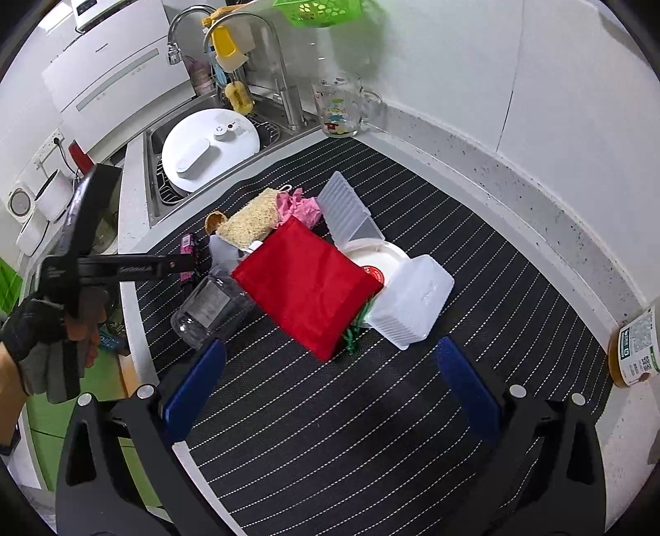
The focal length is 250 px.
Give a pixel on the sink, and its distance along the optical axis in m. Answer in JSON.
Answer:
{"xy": [153, 198], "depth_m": 0.421}

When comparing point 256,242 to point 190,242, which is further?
point 190,242

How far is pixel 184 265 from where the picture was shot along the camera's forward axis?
8.74 inches

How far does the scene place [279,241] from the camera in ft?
0.83

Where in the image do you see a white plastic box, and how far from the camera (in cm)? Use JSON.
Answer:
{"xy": [412, 301], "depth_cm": 19.4}

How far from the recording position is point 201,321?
0.22 meters

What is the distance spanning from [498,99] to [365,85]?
0.826ft

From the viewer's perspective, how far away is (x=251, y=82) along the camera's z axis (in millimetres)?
723

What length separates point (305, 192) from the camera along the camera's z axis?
1.133 feet

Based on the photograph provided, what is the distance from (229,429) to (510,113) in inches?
18.50

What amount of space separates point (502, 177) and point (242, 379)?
39.8 centimetres

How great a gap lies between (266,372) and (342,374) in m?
0.07

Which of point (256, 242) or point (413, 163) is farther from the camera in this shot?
point (413, 163)

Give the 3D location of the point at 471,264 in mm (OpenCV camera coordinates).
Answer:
(160, -3, 255)

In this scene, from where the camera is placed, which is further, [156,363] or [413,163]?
[413,163]

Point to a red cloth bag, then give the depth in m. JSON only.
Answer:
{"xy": [305, 285], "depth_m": 0.242}

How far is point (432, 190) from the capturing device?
32.1 centimetres

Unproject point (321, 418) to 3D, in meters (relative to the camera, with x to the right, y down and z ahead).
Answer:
(-0.008, 0.135, 0.199)

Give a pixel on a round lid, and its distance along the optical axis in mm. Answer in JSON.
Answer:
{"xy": [379, 256], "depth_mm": 264}

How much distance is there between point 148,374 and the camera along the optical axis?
9.23 inches

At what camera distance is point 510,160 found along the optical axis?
0.25 metres
